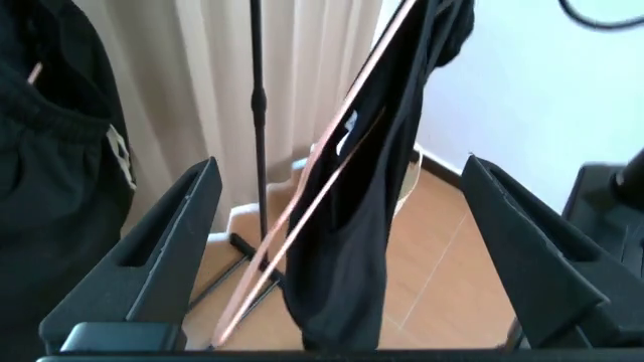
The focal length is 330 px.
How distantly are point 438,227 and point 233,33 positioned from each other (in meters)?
1.218

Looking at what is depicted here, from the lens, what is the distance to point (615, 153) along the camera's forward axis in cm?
115.5

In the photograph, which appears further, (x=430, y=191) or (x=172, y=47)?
(x=430, y=191)

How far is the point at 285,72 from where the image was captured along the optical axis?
105.8 cm

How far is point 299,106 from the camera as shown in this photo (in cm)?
126.2

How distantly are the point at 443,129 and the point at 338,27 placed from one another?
2.369 ft

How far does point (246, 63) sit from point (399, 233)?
3.300 feet

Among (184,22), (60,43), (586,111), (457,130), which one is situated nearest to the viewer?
(60,43)

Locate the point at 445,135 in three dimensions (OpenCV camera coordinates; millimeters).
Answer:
(608, -222, 1552)

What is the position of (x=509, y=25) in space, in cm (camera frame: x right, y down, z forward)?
(67.4, -55.1, 112.9)

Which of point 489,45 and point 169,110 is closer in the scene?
point 169,110

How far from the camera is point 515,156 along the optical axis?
1.396 metres

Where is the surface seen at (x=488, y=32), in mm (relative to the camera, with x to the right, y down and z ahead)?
(629, -552, 1188)

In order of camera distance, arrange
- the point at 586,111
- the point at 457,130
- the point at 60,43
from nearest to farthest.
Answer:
the point at 60,43 → the point at 586,111 → the point at 457,130

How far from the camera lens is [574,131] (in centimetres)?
119.8

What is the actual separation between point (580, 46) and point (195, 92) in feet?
3.953

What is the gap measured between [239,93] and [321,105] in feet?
1.653

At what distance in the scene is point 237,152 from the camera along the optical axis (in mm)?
1161

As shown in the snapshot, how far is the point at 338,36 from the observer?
1.179 meters

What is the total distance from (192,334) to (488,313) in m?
1.130

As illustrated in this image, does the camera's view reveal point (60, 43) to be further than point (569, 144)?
No

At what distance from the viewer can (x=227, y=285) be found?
1261mm

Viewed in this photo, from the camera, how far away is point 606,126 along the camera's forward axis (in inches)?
44.27
